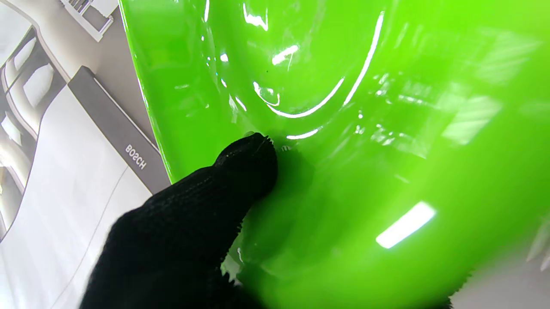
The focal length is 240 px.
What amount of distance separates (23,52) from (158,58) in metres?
0.709

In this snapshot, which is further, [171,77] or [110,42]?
[110,42]

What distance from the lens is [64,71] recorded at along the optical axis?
0.455 meters

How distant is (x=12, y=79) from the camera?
0.531m

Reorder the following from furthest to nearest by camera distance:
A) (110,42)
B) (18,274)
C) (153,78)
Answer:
(18,274), (110,42), (153,78)

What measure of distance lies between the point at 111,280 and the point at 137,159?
0.347m

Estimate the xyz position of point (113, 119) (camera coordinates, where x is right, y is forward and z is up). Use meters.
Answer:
(-0.257, 0.387, 0.075)

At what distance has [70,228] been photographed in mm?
416

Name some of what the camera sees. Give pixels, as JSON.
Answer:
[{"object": "bowl", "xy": [343, 149]}]

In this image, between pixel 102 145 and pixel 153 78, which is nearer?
pixel 153 78

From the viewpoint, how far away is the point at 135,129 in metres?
0.369

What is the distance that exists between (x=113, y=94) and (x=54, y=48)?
0.245m

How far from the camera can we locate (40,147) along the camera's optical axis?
45.9cm

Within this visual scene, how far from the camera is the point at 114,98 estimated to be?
0.399m

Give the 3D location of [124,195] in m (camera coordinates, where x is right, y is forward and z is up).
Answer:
(-0.219, 0.357, -0.048)

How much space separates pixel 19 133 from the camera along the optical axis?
49.3 cm

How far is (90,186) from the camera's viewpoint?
1.279 feet

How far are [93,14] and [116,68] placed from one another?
173 millimetres
